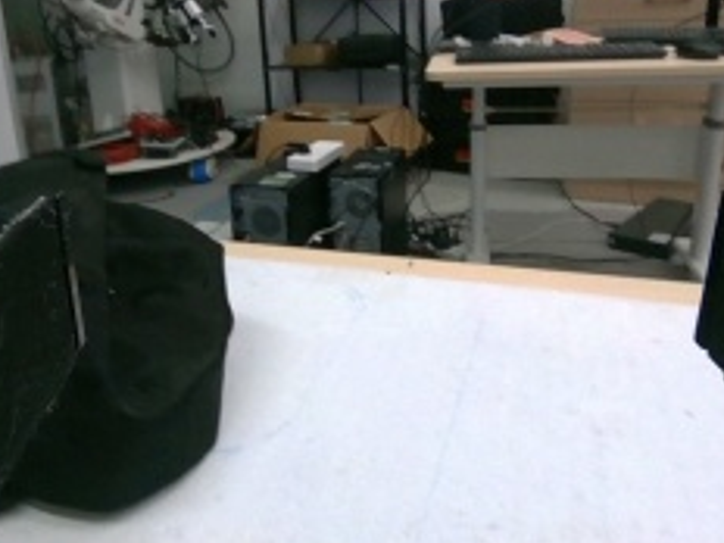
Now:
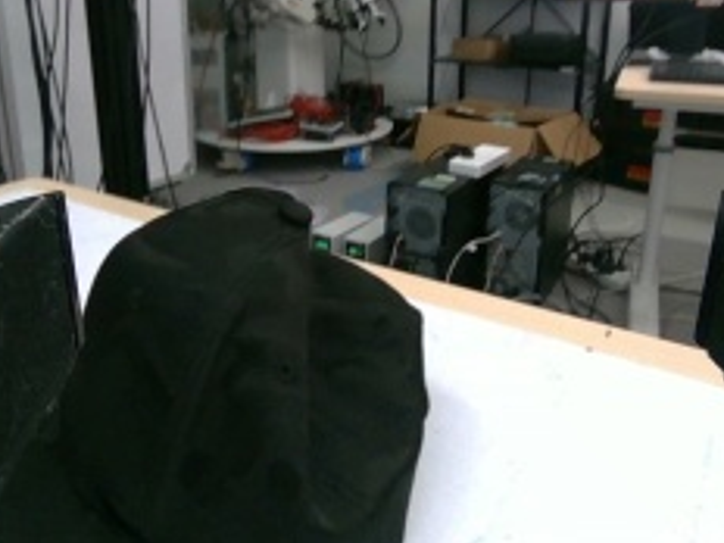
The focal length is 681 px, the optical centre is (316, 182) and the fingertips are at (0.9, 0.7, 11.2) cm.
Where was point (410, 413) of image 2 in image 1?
[214, 326]
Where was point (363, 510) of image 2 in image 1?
[169, 401]
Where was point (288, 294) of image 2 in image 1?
[83, 224]
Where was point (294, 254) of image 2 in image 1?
[90, 194]
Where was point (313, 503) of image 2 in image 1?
[118, 397]
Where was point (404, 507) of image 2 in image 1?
[216, 405]
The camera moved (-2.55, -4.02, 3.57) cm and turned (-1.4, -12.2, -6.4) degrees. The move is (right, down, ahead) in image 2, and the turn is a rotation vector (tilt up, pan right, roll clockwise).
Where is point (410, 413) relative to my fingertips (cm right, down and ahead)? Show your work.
Same point in image 1: (214, 326)
Lens distortion: small
With the camera's turn undone = (214, 326) rotated by (1.4, 12.2, 6.4) degrees = (345, 303)
Shift in y = 303 - 413 = -110 px
Pixels from centre = 303 - 182 = 121 px
Depth = (focal length · move down - pixels from centre · move ahead) / shift = (681 · (-4.02) - 121 · 3.57) / (-110) = (-2737.62 - 431.97) / (-110) = -3169.59 / (-110) = 28.8 cm
Right of the camera = (x - centre x) · depth / focal length = (410 - 316) · 28.8 / 681 = 4.0 cm
Down from the camera = (y - centre y) · depth / focal length = (413 - 182) · 28.8 / 681 = 9.8 cm
Offset = (right, down, depth) - fingertips = (4.0, 9.8, 28.8) - (0.9, 0.7, 11.2) = (3.1, 9.1, 17.6) cm
Between the fingers? no
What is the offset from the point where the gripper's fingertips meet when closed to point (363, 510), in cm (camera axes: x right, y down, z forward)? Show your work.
Same point in image 1: (169, 401)
Lens distortion: small
With the camera's turn undone = (169, 401) rotated by (1.4, 12.2, 6.4) degrees = (295, 368)
Shift in y = 368 - 510 = -142 px
Pixels from centre = 368 - 182 = 186 px
Depth = (focal length · move down - pixels from centre · move ahead) / shift = (681 · (-4.02) - 186 · 3.57) / (-142) = (-2737.62 - 664.02) / (-142) = -3401.64 / (-142) = 24.0 cm
Right of the camera = (x - centre x) · depth / focal length = (363 - 316) · 24.0 / 681 = 1.7 cm
Down from the camera = (y - centre y) · depth / focal length = (510 - 182) · 24.0 / 681 = 11.6 cm
Offset = (right, down, depth) - fingertips = (1.7, 11.6, 24.0) - (0.9, 0.7, 11.2) = (0.8, 10.9, 12.8) cm
Between the fingers? no
